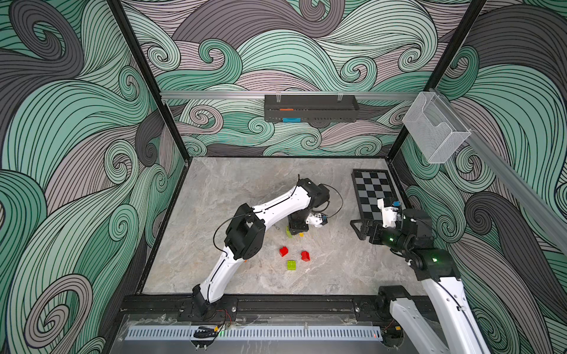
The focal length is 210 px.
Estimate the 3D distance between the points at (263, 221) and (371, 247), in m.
0.582
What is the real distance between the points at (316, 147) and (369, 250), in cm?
60.6
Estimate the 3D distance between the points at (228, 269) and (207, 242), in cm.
37.0
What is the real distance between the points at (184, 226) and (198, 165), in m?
0.368
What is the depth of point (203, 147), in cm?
123.1
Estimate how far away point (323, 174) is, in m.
1.163
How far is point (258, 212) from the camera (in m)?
0.558
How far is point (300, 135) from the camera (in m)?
1.176
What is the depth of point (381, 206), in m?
0.662
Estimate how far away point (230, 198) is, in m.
1.060
